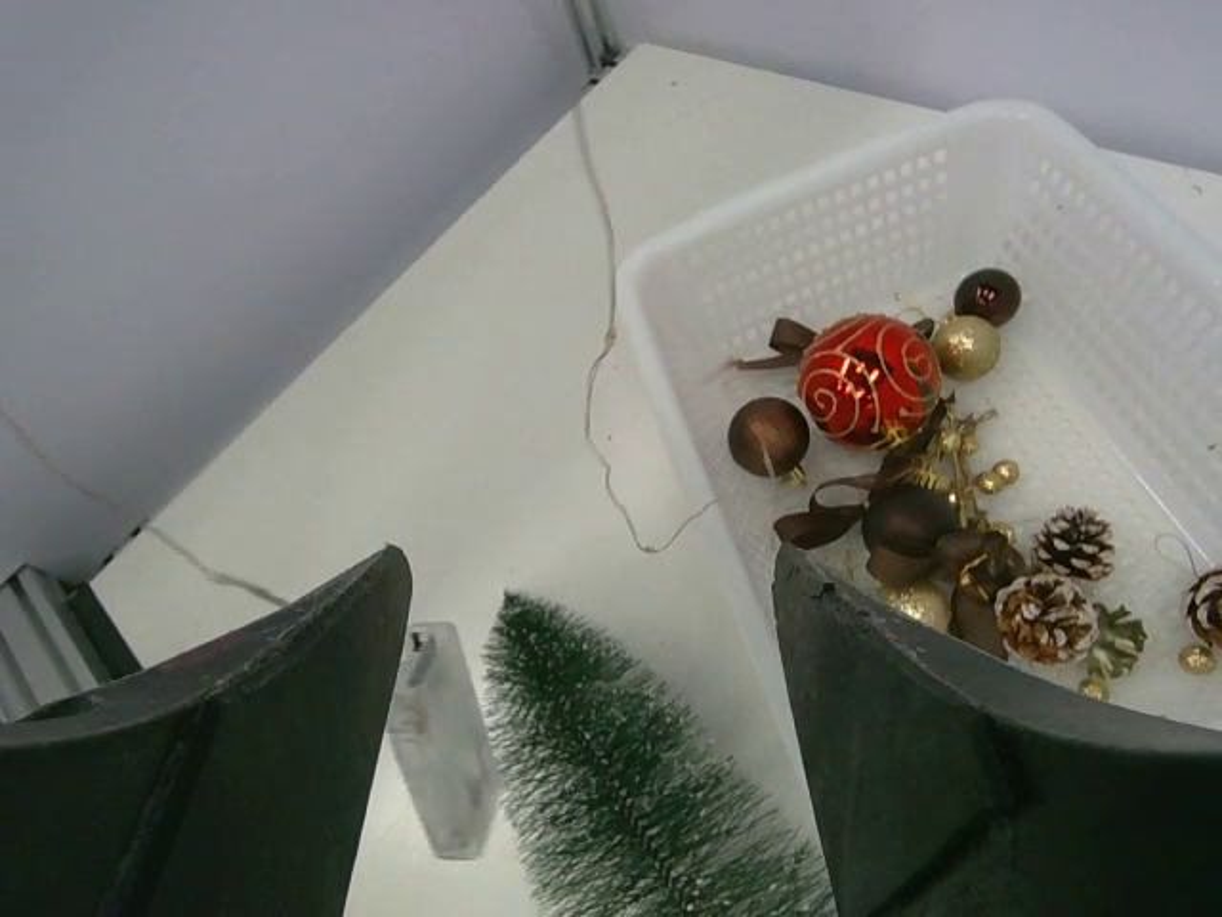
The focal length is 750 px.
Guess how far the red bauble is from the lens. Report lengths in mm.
391
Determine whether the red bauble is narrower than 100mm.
yes
